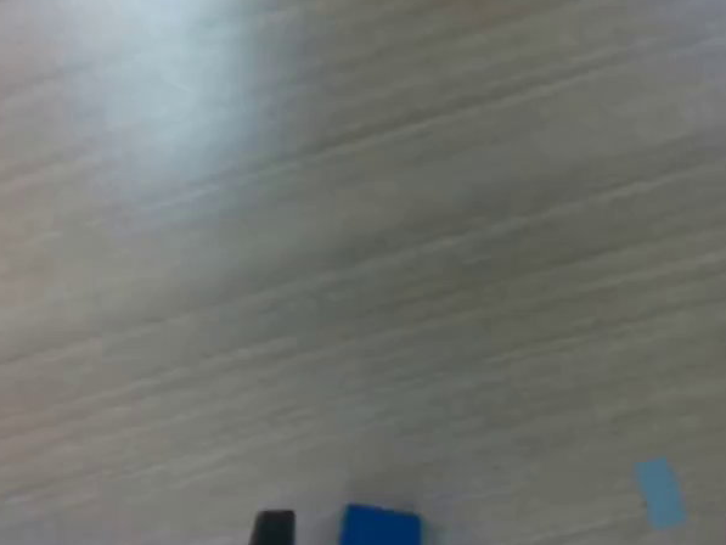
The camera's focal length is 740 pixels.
How much distance lies between the blue cube @ (x=380, y=533) and the surface at (x=158, y=164), point to point?
Around 13.4 cm.
What distance separates the surface at (x=221, y=513) from the camera?
Around 25.2 cm.
Could you estimate how far the blue cube @ (x=380, y=533) is from the camera?
Around 23.3 cm.
How far does the surface at (x=203, y=443) sit from the surface at (x=508, y=475)?
Around 10.1 cm.
What's the 3D distance the surface at (x=206, y=543) to the surface at (x=504, y=106)?
Around 17.3 cm.
Depth to the surface at (x=73, y=445), please.
Around 25.1 cm.
Depth reading at the surface at (x=504, y=106)?
Around 22.3 cm.
